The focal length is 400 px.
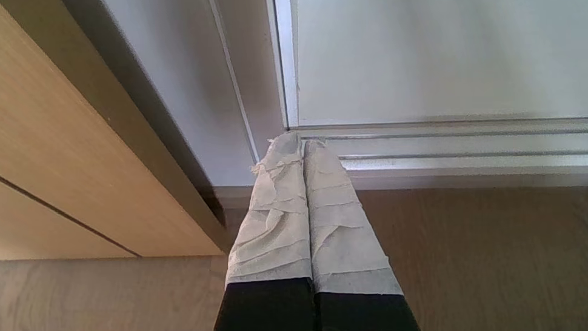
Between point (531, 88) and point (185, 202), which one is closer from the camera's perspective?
point (185, 202)

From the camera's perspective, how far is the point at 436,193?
75.4 cm

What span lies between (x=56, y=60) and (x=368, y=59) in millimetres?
656

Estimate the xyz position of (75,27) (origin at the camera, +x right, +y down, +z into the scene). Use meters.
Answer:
(-0.141, -0.089, 0.245)

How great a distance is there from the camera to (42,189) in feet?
1.270

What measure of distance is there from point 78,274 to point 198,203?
0.335 m

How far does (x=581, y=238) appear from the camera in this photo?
715 mm

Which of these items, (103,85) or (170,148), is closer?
(103,85)

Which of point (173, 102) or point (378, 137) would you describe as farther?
point (378, 137)

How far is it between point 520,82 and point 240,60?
0.593 metres

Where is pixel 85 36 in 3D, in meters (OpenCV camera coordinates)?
(-0.141, -0.087, 0.256)

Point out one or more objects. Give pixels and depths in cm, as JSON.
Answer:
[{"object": "floor track", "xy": [479, 150], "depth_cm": 71.6}, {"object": "wood floor", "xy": [55, 305], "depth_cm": 65.7}]

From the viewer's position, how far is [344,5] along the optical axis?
0.857m

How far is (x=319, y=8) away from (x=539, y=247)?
24.16 inches

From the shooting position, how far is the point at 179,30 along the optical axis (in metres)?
0.353

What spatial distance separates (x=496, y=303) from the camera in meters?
0.670

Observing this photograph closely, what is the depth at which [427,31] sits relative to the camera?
82.1 centimetres

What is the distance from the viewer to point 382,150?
0.720m
